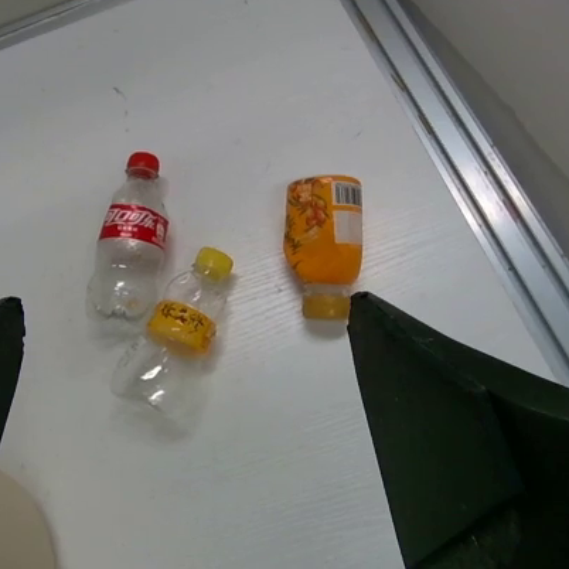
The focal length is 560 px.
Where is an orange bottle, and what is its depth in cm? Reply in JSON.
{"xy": [323, 222], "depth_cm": 44.4}
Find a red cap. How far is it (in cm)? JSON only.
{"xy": [140, 163], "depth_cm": 51.7}
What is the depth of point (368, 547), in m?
0.410
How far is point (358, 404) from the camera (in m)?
0.448
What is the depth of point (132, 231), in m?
0.475
